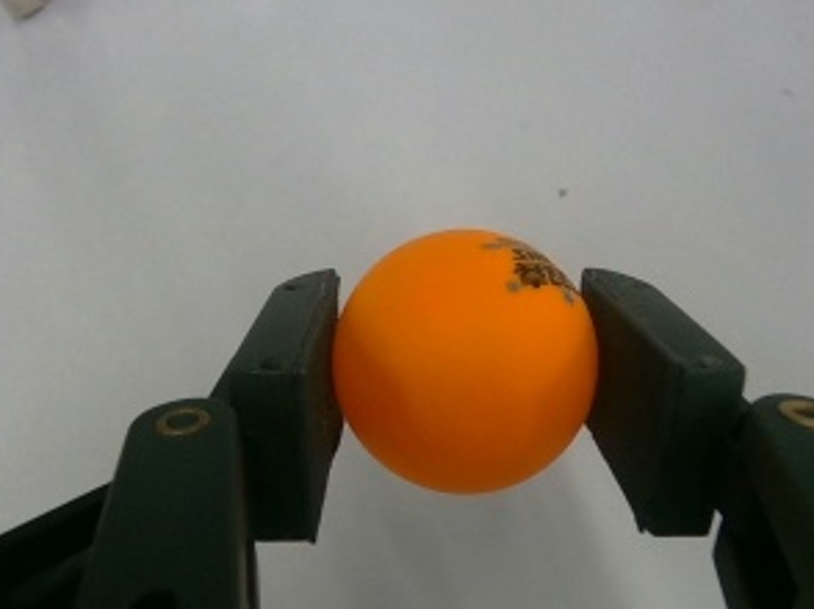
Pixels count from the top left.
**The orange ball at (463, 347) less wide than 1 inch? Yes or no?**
no

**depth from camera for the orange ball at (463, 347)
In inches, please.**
approx. 3.3 inches

